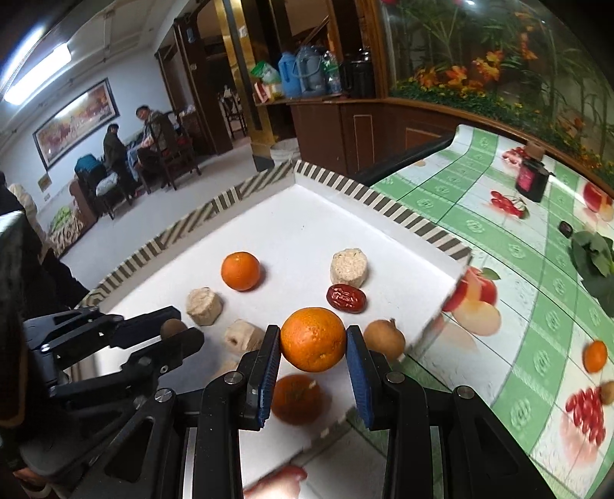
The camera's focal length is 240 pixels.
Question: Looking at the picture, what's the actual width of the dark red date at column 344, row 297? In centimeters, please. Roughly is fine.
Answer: 2 cm

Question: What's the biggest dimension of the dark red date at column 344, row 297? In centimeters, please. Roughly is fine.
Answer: 3 cm

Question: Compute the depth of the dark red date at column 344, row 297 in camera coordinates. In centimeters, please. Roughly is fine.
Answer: 16 cm

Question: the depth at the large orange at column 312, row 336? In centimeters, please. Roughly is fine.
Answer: 11 cm

